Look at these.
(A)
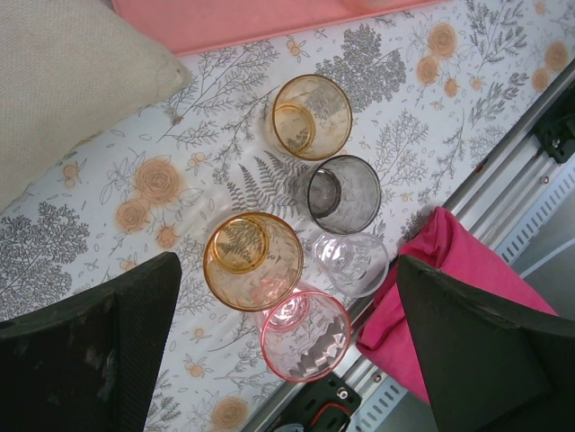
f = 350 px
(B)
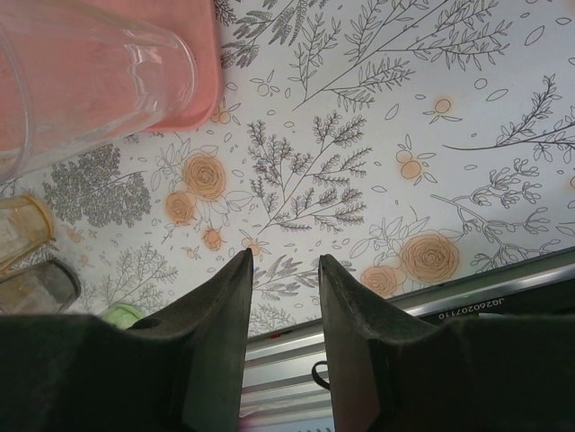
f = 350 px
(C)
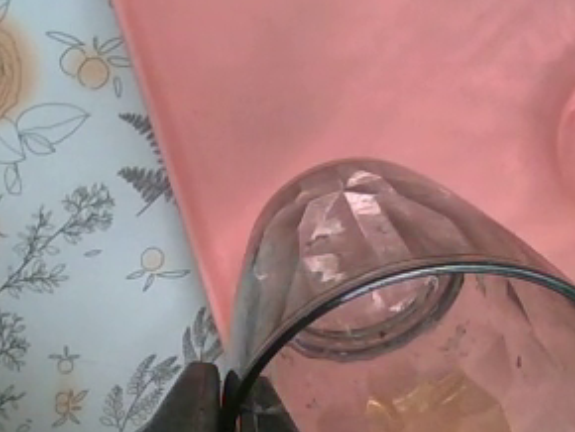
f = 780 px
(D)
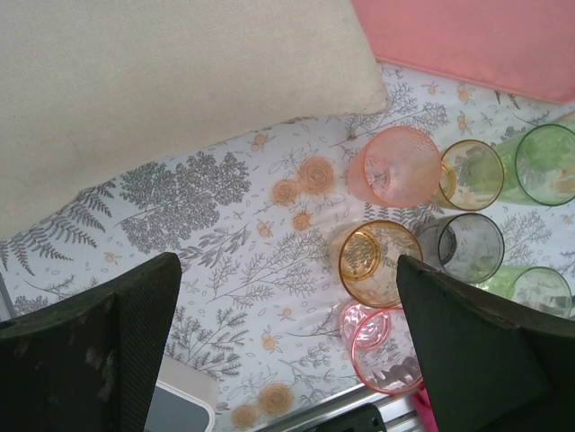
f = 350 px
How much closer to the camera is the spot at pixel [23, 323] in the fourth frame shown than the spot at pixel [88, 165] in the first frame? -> 25.5cm
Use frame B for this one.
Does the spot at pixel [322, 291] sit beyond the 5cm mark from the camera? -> yep
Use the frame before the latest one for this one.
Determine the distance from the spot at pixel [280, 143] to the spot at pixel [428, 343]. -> 9.8cm
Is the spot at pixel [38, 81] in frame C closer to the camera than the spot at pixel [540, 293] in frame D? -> yep
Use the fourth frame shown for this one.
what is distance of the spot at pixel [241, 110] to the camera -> 30.5cm
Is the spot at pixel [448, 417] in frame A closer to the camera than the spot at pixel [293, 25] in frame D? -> yep
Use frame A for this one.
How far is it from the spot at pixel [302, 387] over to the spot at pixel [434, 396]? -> 33.8cm
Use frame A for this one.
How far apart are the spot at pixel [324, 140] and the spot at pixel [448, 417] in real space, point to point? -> 28.8cm
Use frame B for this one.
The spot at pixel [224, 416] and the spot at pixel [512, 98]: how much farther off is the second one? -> 11.3cm
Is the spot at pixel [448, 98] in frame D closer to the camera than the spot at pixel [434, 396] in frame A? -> nope
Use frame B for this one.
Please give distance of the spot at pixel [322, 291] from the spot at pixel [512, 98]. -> 16.5cm
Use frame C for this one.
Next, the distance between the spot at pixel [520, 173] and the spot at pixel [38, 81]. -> 16.5cm
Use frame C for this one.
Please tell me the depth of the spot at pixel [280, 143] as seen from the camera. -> 26.5cm
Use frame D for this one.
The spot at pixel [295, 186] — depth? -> 41.5cm
